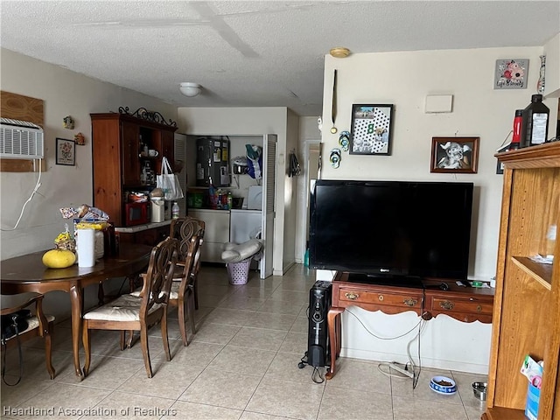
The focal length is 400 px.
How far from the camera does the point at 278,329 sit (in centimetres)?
369

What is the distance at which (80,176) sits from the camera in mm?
3812

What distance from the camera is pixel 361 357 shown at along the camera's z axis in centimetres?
309

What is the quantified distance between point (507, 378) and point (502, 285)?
38cm

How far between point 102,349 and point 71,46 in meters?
2.34

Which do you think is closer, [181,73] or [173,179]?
[181,73]

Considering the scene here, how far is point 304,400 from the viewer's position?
8.25ft

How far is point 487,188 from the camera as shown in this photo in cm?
284

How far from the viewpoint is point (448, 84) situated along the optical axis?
9.30 feet

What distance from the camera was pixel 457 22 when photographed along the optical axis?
7.50 ft

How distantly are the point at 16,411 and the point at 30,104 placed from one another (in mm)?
2294

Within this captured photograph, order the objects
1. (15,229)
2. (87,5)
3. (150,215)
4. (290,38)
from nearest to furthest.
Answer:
1. (87,5)
2. (290,38)
3. (15,229)
4. (150,215)

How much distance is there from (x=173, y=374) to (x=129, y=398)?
380 millimetres

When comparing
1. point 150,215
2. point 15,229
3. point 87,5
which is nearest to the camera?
point 87,5

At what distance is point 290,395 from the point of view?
2576 mm

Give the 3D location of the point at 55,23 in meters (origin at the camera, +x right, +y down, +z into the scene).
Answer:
(-1.39, -1.16, 2.45)

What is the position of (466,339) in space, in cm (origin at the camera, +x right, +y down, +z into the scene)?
(139, 96, 294)

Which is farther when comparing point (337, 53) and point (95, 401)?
point (337, 53)

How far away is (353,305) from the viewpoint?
2.73m

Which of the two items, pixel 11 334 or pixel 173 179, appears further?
pixel 173 179

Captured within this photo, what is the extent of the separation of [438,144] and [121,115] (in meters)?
2.92

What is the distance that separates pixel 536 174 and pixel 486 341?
188 cm

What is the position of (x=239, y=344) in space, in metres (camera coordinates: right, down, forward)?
(-0.34, 1.13, 3.34)
